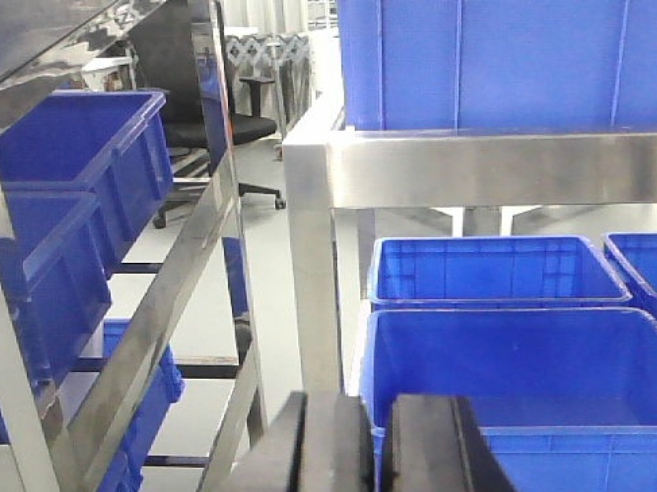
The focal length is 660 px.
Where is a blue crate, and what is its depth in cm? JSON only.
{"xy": [520, 270], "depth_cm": 133.2}
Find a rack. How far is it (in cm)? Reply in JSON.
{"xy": [39, 479], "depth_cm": 67.0}
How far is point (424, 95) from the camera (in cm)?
58.7
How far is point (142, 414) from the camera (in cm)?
111.9
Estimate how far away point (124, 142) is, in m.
1.015
